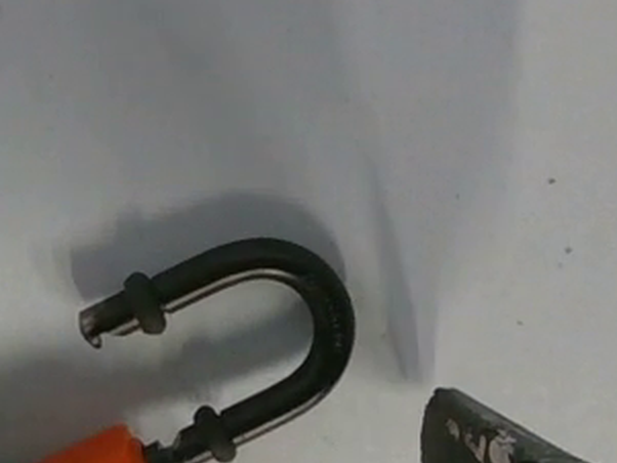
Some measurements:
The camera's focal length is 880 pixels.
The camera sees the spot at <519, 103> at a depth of 14.4 centimetres.
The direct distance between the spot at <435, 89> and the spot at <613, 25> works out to 2.8 centimetres.
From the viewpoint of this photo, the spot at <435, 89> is 14.0 centimetres away.
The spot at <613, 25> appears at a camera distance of 14.3 centimetres.
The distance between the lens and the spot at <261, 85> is 13.5 centimetres.
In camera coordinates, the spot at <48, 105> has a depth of 12.9 centimetres.
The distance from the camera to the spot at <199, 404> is 15.0 centimetres.
